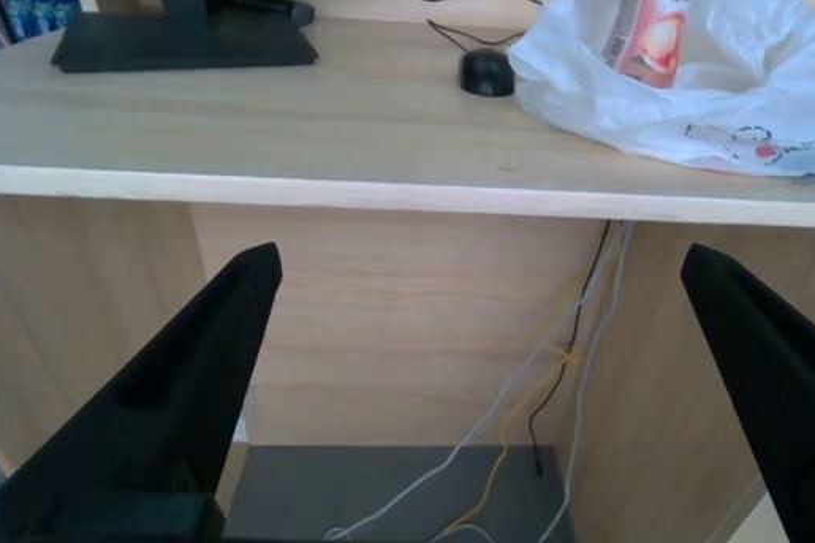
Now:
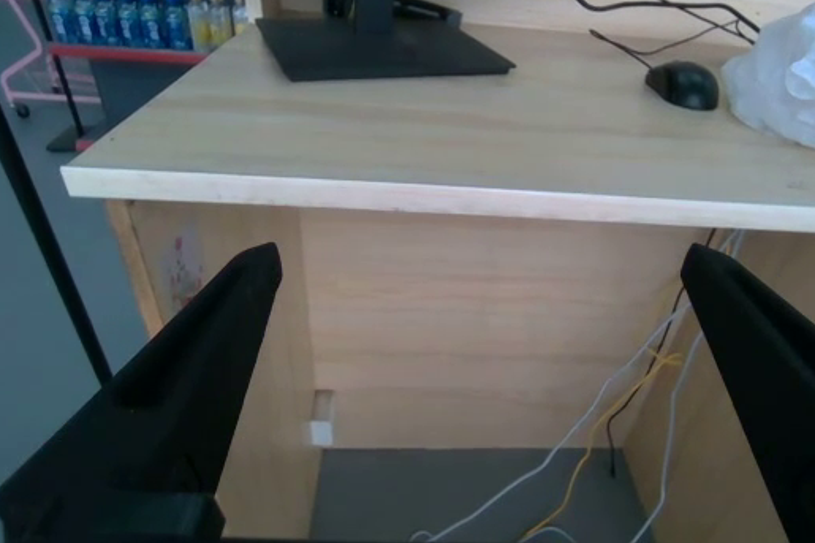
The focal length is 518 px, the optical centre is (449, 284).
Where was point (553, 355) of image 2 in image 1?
[465, 351]
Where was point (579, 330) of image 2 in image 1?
[488, 326]
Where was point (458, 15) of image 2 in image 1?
[308, 8]
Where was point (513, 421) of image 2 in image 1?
[436, 418]
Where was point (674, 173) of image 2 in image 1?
[379, 156]
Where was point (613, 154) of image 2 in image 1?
[332, 138]
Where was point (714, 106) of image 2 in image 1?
[509, 93]
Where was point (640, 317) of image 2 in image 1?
[548, 313]
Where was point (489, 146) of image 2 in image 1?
[202, 132]
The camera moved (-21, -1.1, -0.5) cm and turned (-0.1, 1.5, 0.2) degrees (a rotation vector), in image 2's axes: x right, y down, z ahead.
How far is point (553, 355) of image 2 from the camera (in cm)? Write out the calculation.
Same point in image 1: (465, 351)
Lens distortion: small
Without the rotation = (465, 351) rotated by (0.1, -1.5, -0.2) degrees = (452, 350)
Parallax in x = 452 - 553 = -101 px
Pixels from centre = 452 - 449 = 3 px
Depth = (focal length * move right - pixels from centre * move ahead) / parallax = (518 * (-21) - 3 * (-0.5)) / (-101) = (-10878 - (-1.5)) / (-101) = -10876.5 / (-101) = 107.7 cm
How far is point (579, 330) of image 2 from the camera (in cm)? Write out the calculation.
Same point in image 1: (488, 326)
Lens distortion: small
Without the rotation = (488, 326) rotated by (0.1, -1.5, -0.2) degrees = (475, 325)
Parallax in x = 475 - 579 = -104 px
Pixels from centre = 475 - 449 = 26 px
Depth = (focal length * move right - pixels from centre * move ahead) / parallax = (518 * (-21) - 26 * (-0.5)) / (-104) = (-10878 - (-13)) / (-104) = -10865 / (-104) = 104.5 cm
